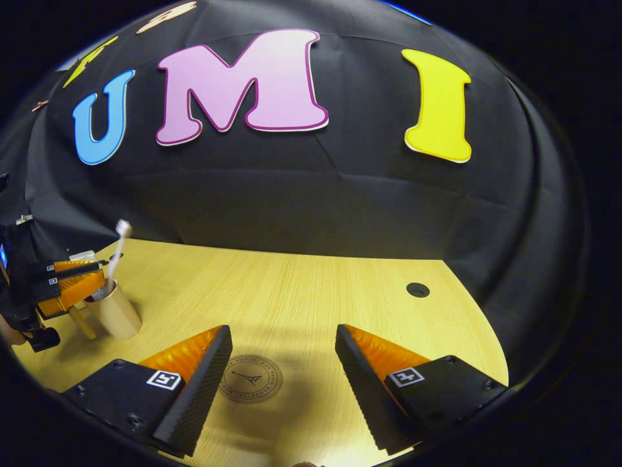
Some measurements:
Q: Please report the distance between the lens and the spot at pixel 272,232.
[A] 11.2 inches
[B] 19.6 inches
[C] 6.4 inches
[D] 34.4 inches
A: [B]
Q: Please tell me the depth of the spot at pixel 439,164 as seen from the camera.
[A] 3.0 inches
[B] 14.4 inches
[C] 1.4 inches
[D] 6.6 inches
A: [B]
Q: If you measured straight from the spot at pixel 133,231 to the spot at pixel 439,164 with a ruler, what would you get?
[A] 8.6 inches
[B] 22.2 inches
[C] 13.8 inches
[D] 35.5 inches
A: [D]
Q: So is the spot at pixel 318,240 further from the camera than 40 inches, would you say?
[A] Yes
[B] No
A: [B]
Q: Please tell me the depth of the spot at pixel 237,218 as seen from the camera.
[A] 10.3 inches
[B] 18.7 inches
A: [B]
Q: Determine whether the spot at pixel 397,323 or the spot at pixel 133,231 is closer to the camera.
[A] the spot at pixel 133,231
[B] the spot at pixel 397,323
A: [B]
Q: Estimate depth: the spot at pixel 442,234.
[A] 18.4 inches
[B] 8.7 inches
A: [A]
